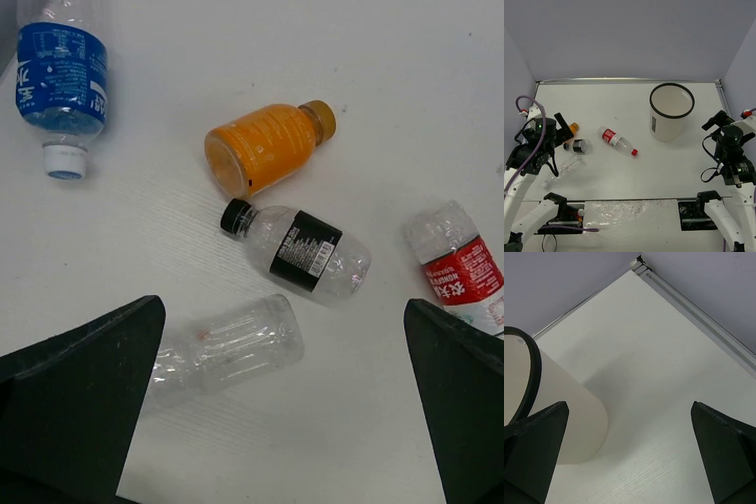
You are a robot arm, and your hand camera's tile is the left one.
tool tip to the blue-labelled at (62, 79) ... 285 mm
